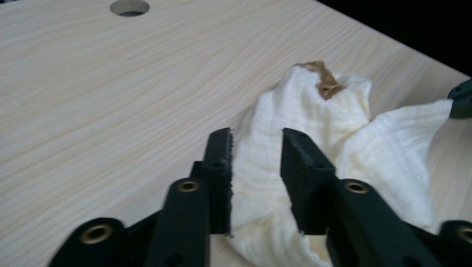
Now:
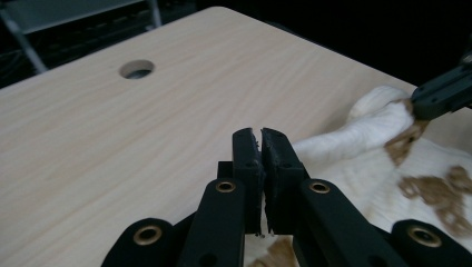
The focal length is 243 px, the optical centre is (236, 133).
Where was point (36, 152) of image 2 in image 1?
[11, 77]
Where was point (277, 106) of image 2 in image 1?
[280, 57]
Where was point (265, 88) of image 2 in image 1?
[268, 39]
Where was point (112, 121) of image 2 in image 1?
[101, 55]
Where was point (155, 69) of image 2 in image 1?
[150, 9]
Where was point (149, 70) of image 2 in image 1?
[143, 12]
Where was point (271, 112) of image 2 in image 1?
[272, 62]
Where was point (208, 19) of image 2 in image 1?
out of view
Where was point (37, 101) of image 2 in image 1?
[13, 26]
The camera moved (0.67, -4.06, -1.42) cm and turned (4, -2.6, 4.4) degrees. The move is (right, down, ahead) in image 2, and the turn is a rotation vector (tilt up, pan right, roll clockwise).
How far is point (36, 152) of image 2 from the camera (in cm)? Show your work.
Same point in image 1: (11, 77)
Lens distortion: small
Without the rotation = (11, 77) rotated by (-4, 2.6, -4.4) degrees = (30, 112)
Shift in y = 112 - 152 = -40 px
Pixels from centre = 112 - 133 = -21 px
Depth = (focal length * move down - pixels from centre * move ahead) / shift = (243 * (-4.06) - (-21) * (-1.42)) / (-40) = (-986.58 - 29.82) / (-40) = -1016.4 / (-40) = 25.4 cm
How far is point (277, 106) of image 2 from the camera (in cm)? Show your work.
Same point in image 1: (280, 57)
Lens distortion: small
Without the rotation = (280, 57) rotated by (-4, 2.6, -4.4) degrees = (285, 71)
Shift in y = 71 - 106 = -35 px
Pixels from centre = 71 - 133 = -62 px
Depth = (focal length * move down - pixels from centre * move ahead) / shift = (243 * (-4.06) - (-62) * (-1.42)) / (-35) = (-986.58 - 88.04) / (-35) = -1074.62 / (-35) = 30.7 cm
